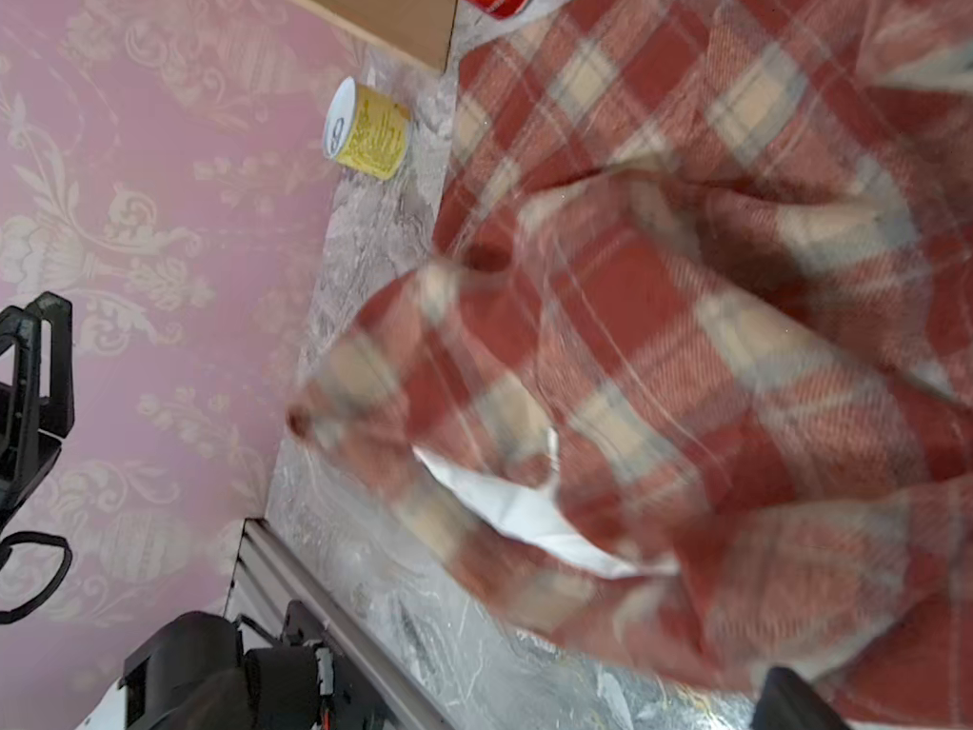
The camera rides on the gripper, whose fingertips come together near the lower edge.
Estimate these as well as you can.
- Would the plaid cloth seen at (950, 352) remain out ahead of the end effector after it moves 2 inches forward?
(A) Yes
(B) No
- (A) Yes
- What side-to-side motion aligns the claw with the plaid cloth?
(A) right by 6.2 inches
(B) left by 6.2 inches
- (A) right by 6.2 inches
